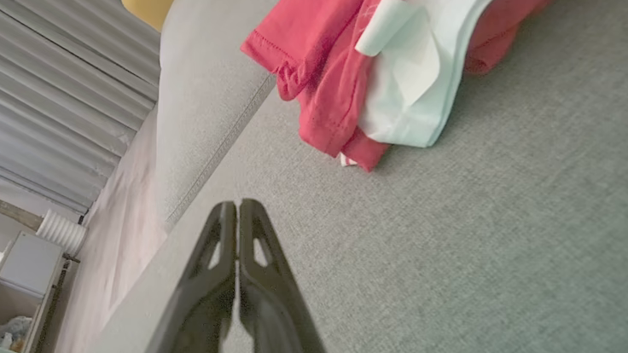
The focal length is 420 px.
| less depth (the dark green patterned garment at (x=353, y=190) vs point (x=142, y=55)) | no dark green patterned garment in view |
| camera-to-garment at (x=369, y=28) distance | 0.19 m |
